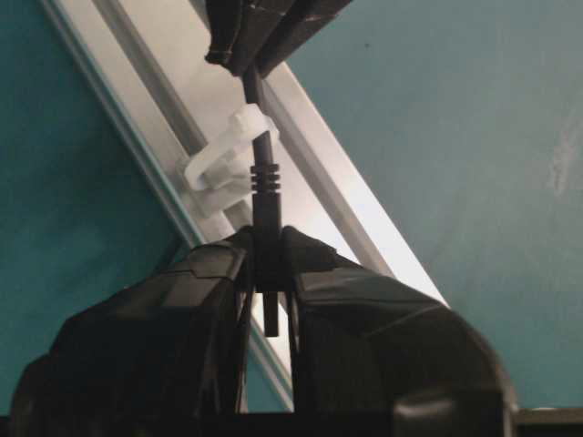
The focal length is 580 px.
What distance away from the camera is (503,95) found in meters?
0.249

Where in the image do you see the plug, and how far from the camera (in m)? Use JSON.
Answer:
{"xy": [265, 187], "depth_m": 0.159}

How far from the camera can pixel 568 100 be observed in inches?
10.09

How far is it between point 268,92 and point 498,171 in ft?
0.350

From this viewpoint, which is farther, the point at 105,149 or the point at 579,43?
the point at 579,43

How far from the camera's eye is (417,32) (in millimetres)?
248

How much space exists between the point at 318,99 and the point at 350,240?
0.069 meters

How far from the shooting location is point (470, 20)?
0.840 feet

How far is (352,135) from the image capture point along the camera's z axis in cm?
22.8

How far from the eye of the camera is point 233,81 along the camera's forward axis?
195 mm

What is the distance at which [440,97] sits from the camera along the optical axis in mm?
242

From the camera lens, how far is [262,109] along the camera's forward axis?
0.160m

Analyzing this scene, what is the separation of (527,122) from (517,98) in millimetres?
11

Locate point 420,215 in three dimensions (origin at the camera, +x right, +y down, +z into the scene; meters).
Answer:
(0.054, 0.000, 0.226)

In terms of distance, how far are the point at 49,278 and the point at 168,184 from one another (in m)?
0.053

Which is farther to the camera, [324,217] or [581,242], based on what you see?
[581,242]

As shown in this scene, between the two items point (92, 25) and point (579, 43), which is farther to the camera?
point (579, 43)

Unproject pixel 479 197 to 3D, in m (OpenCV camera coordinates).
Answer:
(0.080, -0.007, 0.234)
